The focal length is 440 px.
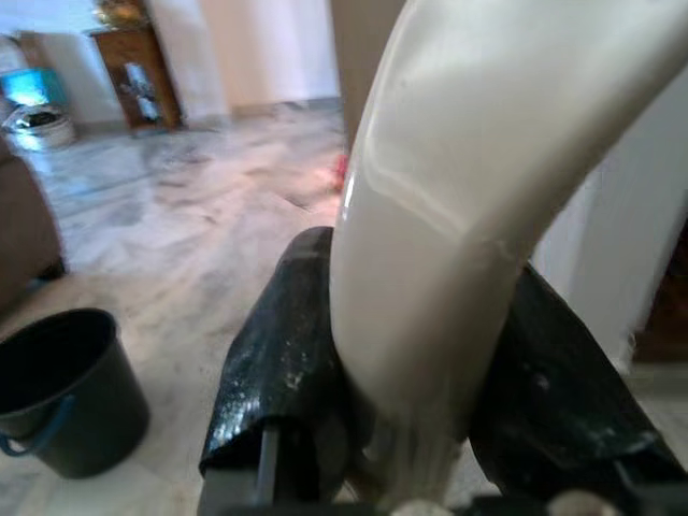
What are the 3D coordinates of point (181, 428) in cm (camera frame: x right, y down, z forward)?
(-36.6, 39.6, 99.5)

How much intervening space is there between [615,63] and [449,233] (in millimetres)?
37

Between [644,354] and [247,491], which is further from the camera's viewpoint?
[644,354]

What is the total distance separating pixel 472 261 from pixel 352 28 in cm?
102.7

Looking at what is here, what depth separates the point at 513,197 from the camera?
2.97 inches

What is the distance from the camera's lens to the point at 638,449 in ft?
0.283

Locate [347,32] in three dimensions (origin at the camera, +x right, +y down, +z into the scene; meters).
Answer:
(0.012, -0.499, 0.982)

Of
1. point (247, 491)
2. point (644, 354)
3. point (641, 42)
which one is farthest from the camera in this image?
point (644, 354)

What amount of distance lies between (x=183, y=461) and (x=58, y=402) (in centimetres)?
28.0

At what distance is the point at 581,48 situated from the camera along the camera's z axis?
6.7cm

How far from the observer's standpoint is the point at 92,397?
0.834m

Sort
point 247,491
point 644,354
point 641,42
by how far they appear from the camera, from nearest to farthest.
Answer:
point 641,42 → point 247,491 → point 644,354

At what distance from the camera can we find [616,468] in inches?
3.41

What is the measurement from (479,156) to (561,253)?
853mm

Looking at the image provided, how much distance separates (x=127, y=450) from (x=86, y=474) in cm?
8.2

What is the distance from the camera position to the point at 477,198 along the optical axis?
78 mm

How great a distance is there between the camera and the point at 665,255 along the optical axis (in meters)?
0.764

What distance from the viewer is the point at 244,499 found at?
96mm

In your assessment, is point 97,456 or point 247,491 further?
point 97,456

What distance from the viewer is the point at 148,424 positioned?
39.99 inches

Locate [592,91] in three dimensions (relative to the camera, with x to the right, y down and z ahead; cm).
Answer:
(3.9, -2.6, 6.8)

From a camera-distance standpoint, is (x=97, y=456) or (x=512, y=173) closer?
(x=512, y=173)
